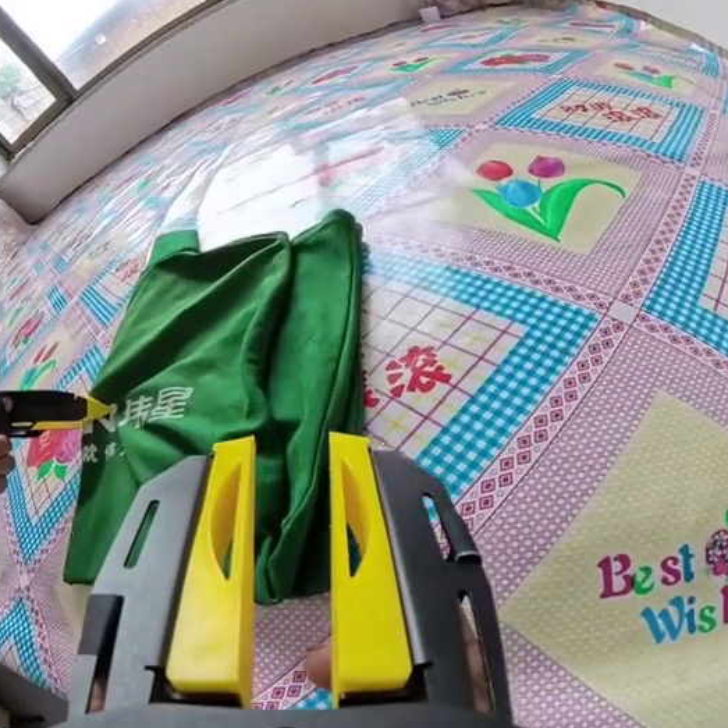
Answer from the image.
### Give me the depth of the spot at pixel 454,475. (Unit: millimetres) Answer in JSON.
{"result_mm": 274}

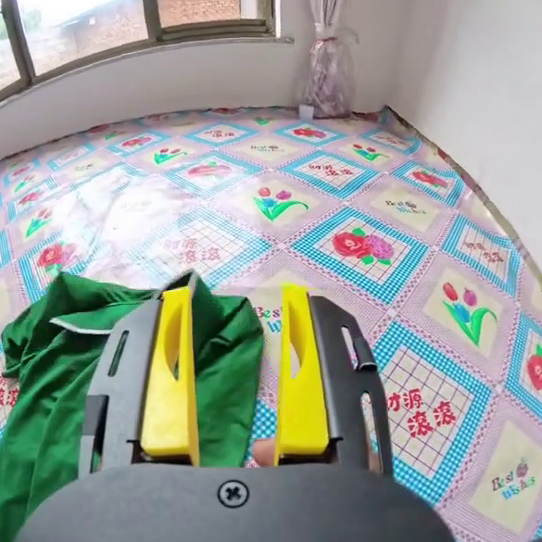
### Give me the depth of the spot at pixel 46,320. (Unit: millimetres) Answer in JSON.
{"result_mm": 445}

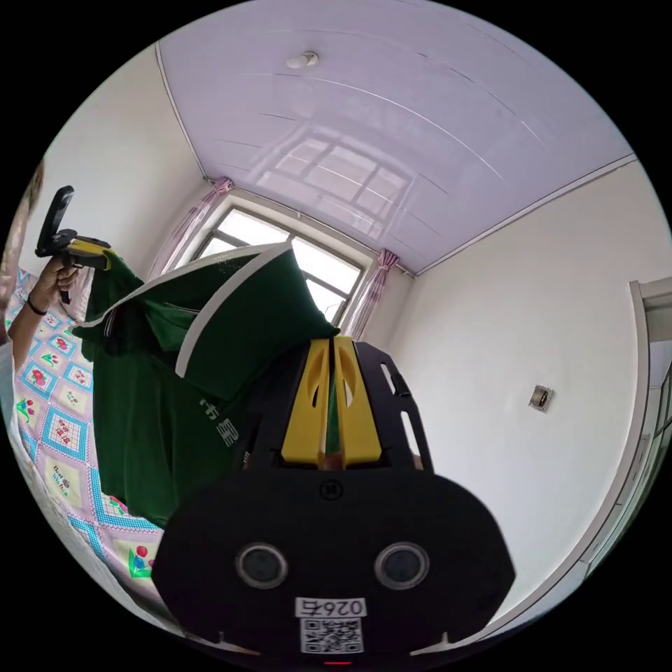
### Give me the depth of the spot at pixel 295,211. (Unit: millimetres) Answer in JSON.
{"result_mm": 2428}

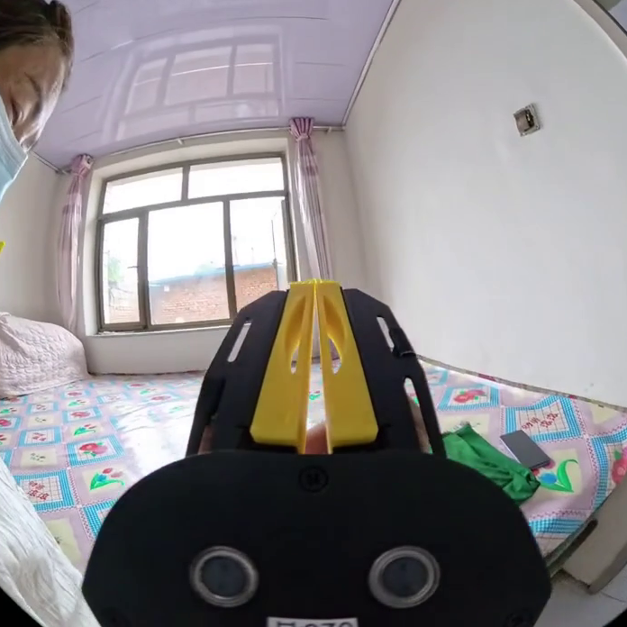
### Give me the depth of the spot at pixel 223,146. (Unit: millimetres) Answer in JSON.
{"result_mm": 2365}

